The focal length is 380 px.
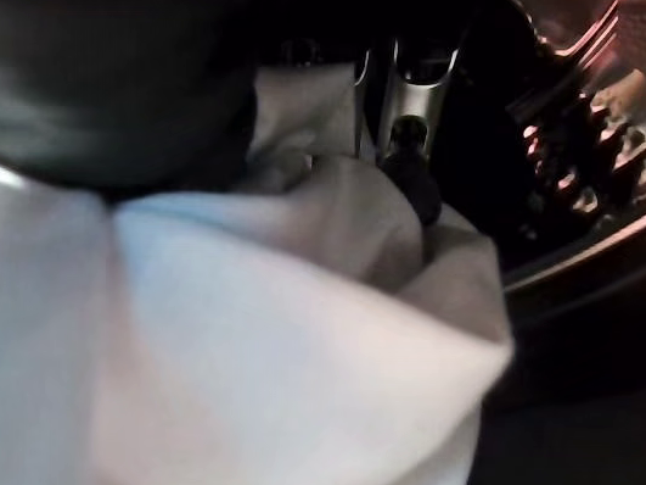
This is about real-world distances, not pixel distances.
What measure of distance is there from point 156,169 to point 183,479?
0.057 metres

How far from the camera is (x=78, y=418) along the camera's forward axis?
6.0cm

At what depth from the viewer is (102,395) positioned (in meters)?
0.062

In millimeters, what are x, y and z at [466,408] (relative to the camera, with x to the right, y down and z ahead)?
(28, 33, 77)

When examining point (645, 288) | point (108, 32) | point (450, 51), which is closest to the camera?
point (108, 32)

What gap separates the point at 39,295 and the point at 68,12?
0.044 m

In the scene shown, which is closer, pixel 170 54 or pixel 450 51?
pixel 170 54

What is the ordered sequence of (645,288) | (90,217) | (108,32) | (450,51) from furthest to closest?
(645,288), (450,51), (90,217), (108,32)

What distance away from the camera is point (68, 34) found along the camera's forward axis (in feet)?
0.147

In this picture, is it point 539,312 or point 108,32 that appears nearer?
point 108,32

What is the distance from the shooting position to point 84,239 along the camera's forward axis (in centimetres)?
6.6

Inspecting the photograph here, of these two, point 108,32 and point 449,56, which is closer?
point 108,32

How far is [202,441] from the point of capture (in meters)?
0.066

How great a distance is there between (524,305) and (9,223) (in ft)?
0.581

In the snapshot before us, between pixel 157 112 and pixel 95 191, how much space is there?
0.072ft

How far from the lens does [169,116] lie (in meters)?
0.062

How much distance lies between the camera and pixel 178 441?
2.56 inches

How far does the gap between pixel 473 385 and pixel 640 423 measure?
0.124 m

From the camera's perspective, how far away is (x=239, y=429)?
67mm

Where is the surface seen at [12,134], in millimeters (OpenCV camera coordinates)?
(-48, -17, 56)

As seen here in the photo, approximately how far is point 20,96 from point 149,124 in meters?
0.017

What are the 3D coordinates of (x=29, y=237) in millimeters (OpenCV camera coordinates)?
(-51, -1, 62)

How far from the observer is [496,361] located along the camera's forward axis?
0.076 meters
